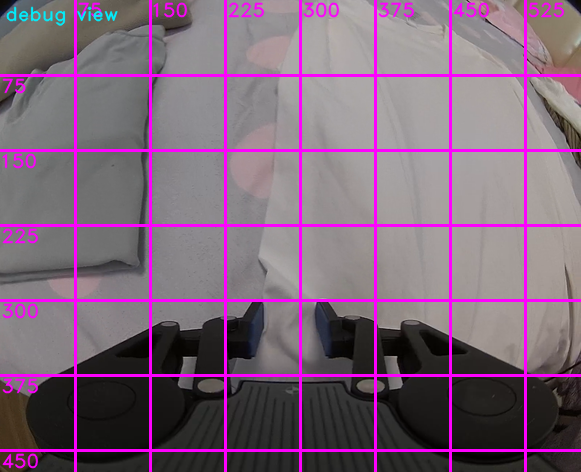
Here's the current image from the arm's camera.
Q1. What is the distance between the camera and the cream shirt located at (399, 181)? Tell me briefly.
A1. Depth: 8.0 inches.

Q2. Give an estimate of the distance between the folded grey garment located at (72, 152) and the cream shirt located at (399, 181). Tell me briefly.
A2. Somewhere around 10.2 inches.

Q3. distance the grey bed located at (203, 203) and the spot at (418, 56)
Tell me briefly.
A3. Just about 13.8 inches.

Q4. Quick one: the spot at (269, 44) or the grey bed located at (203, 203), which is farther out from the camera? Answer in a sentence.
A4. The spot at (269, 44) is the farther one.

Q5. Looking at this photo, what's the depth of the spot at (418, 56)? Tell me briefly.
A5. Maybe 11.2 inches.

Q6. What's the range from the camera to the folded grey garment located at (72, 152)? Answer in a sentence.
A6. That's 5.8 inches.

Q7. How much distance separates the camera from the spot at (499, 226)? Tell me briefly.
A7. Roughly 8.3 inches.

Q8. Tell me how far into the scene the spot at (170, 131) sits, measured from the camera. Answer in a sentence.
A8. It's about 7.7 inches away.

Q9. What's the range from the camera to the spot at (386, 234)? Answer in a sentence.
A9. I'd estimate 7.4 inches.

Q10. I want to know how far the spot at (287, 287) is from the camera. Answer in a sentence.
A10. It's about 6.7 inches away.

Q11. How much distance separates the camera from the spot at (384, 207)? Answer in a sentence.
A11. It's about 7.6 inches away.

